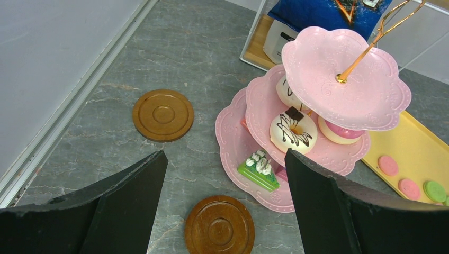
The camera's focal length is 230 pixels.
Prompt: Please report the offset of the pink donut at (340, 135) from the fingertips as a signed x, y, z triple in centimetres along the camera axes x right, y down, z forward.
Response: [16.6, -0.7, 18.4]

Prompt: Using camera axes x right, y down, z forward, what displacement in centimetres would take the gripper's fingertips to the green cake slice?
Response: [4.6, 4.8, 23.0]

